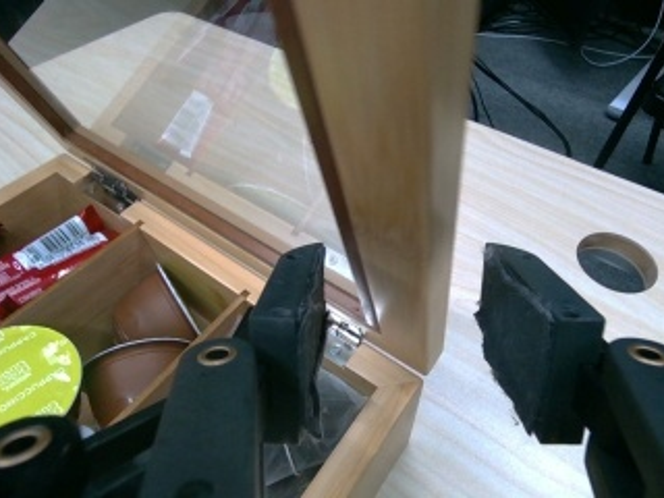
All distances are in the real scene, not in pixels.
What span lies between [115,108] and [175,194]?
0.159ft

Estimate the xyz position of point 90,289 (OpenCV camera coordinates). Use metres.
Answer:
(-0.109, 0.018, 0.211)

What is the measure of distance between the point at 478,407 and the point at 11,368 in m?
0.204

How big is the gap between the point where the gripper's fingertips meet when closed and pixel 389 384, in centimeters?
6.3

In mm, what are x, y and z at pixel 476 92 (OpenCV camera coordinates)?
(502, -544, 1529)

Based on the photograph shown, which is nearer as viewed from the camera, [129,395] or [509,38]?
[129,395]

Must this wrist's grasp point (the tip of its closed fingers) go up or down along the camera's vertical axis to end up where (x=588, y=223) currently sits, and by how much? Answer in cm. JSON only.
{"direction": "up", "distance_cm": 2.7}

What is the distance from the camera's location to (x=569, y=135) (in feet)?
4.426

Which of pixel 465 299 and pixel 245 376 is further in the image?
pixel 465 299

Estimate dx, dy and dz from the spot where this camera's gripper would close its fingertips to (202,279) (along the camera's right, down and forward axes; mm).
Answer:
(-74, 5, 92)

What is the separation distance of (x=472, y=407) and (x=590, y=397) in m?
0.171

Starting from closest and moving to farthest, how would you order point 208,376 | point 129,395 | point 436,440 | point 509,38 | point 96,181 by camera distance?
point 208,376, point 129,395, point 436,440, point 96,181, point 509,38

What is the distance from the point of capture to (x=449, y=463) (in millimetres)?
211

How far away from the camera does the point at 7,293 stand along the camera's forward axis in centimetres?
20.4

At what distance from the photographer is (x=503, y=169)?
0.342 m

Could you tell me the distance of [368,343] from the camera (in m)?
0.171

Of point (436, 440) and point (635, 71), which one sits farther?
point (635, 71)

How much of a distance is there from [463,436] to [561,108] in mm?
1511

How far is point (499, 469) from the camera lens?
0.207 m

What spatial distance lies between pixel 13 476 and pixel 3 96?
499 mm

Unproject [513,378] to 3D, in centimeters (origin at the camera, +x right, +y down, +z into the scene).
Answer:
(3.5, 2.5, 8.5)

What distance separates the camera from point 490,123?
1.412m

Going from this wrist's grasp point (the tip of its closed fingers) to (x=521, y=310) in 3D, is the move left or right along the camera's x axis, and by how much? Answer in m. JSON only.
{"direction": "right", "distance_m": 0.018}

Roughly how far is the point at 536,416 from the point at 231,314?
132 mm

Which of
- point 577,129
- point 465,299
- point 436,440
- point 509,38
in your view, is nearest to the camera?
point 436,440

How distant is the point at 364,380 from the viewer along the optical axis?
0.163 meters

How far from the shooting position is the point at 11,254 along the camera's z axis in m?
0.222
